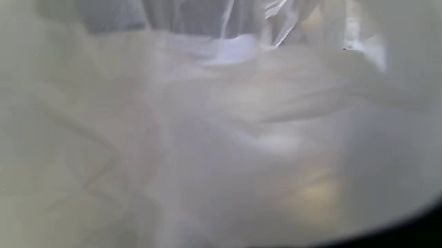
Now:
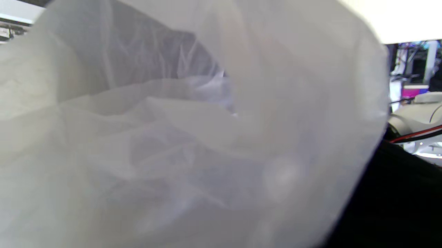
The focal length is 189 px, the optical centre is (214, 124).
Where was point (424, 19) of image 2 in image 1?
out of view
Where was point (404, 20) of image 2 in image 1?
out of view
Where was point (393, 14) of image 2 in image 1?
out of view
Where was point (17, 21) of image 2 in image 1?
out of view
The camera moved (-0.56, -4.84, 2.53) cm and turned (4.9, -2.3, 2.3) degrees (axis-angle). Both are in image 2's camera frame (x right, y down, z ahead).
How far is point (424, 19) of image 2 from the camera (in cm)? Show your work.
Match in image 1: out of view, so can't triangulate
Estimated depth ≈ 45.8 cm
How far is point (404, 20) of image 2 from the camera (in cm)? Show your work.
Match in image 1: out of view, so can't triangulate
Estimated depth ≈ 47.0 cm
